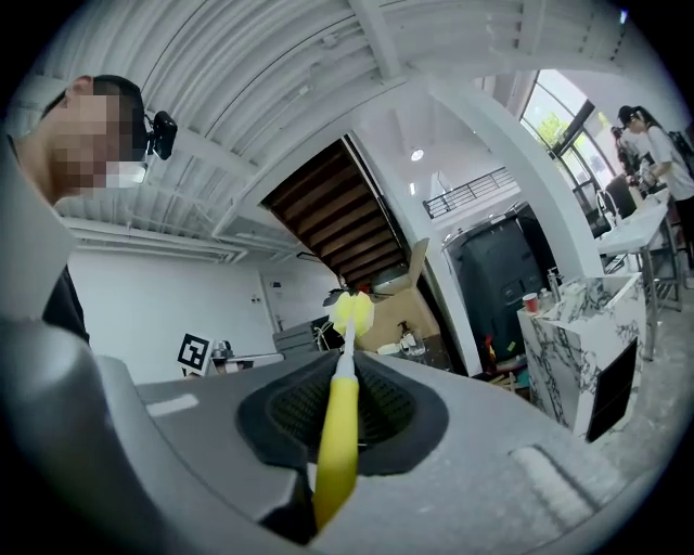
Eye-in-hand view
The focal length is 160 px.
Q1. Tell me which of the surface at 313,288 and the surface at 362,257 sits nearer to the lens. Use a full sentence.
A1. In the comparison between the surface at 313,288 and the surface at 362,257, the closer to the camera is the surface at 362,257.

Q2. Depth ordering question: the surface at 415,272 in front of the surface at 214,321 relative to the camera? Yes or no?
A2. yes

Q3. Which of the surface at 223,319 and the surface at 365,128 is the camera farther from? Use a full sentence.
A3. Between the surface at 223,319 and the surface at 365,128, the one lying at greater depth is the surface at 223,319.

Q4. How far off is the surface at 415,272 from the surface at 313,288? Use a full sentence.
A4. The straight-line distance between the surface at 313,288 and the surface at 415,272 is 11.8ft.

